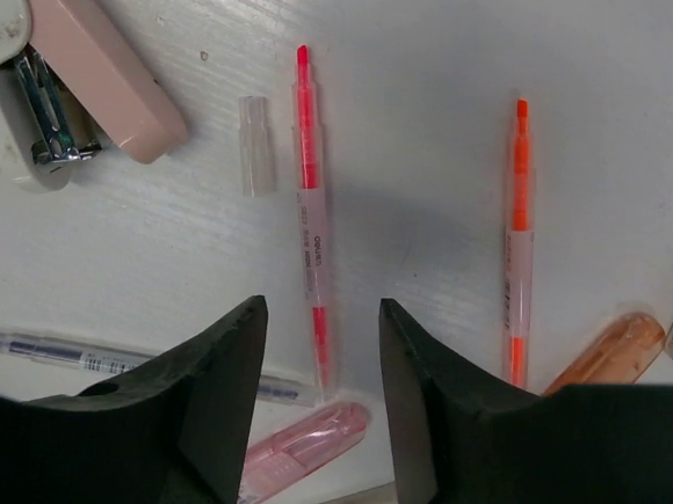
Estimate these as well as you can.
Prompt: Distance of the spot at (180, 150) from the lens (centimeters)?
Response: 15.9

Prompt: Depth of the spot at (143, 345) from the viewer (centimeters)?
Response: 19.6

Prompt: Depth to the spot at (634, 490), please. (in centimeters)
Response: 2.9

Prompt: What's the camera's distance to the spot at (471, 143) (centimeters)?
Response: 15.9

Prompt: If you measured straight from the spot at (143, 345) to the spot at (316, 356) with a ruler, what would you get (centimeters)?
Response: 7.5

